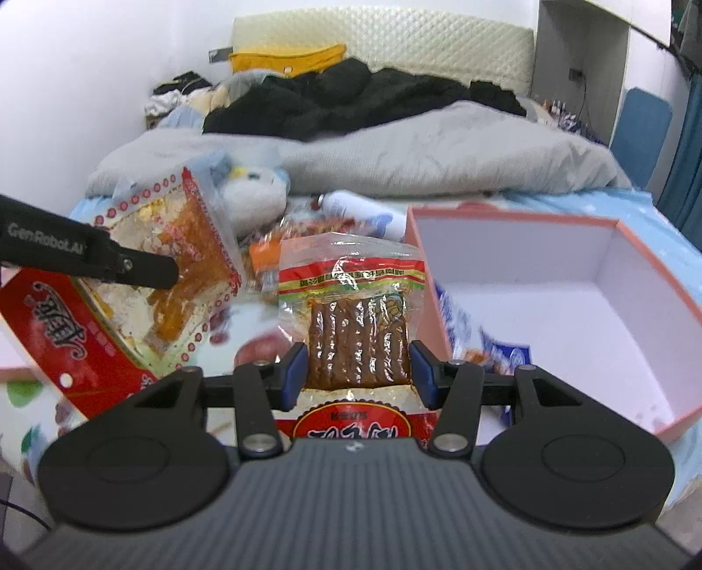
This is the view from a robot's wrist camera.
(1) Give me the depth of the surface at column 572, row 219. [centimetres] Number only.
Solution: 37.3
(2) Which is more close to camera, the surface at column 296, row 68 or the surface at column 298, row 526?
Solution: surface at column 298, row 526
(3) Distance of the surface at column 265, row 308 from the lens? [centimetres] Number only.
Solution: 40.3
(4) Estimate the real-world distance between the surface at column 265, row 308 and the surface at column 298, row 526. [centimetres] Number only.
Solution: 38.2
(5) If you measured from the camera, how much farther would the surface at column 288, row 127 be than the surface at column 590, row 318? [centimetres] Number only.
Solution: 31.8
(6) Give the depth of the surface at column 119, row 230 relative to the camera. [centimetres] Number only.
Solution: 14.1
